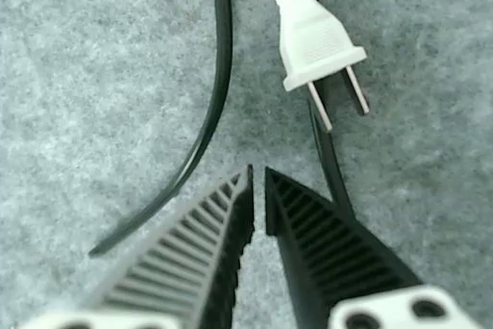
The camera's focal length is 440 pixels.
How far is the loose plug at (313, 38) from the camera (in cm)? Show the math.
True span ≈ 1.7 cm
Edges: (279, 45), (347, 33)
Apparent span = √((347 - 279)² + (45 - 33)²) = 69 px
Depth = focal length × true span / apparent span = 440 × 1.7 / 69 = 10.8 cm
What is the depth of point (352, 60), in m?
0.104
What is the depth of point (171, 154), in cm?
12.4
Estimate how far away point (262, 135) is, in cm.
12.1
